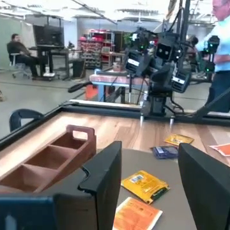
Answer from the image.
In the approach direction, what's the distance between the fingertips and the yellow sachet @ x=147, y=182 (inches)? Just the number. 9.7
